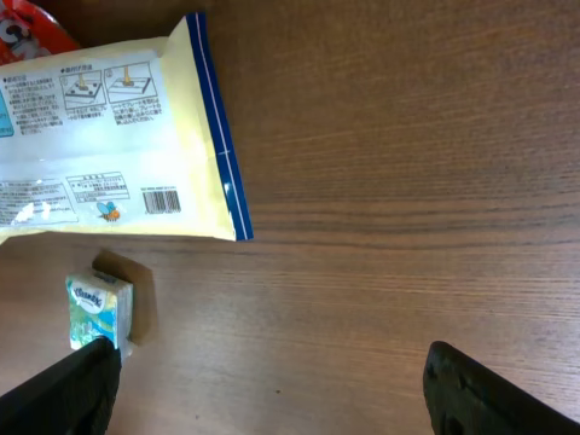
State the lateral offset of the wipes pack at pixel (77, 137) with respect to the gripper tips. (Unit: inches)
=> left 4.7 in
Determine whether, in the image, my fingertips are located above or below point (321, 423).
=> above
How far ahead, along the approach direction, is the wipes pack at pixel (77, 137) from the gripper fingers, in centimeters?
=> 16.9 cm
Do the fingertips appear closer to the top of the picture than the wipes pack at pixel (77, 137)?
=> no
